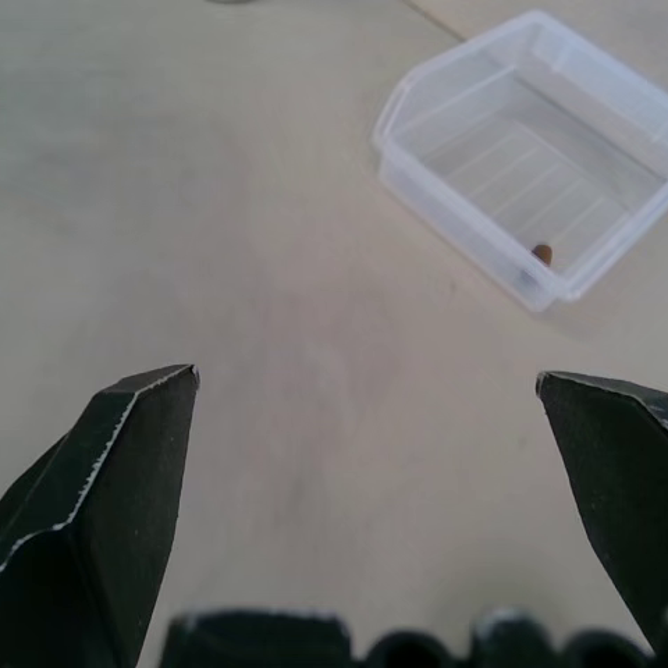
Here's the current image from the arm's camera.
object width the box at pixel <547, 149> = 108 millimetres.
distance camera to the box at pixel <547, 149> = 278 millimetres.
